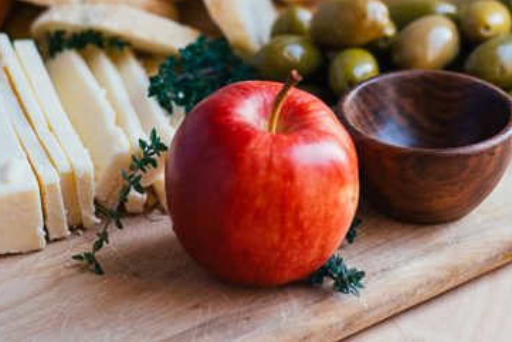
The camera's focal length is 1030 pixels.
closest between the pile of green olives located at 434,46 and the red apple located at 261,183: red apple
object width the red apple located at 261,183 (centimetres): 7
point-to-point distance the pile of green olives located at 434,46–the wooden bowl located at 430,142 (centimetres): 5
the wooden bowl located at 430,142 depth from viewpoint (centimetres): 41
